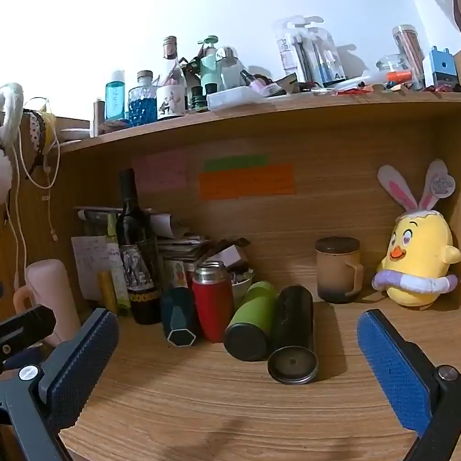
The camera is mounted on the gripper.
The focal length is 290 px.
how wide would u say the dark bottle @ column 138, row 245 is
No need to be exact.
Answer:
The dark bottle @ column 138, row 245 is approximately 7 centimetres in width.
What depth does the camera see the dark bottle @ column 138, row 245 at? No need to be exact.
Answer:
The camera is separated from the dark bottle @ column 138, row 245 by 49 centimetres.
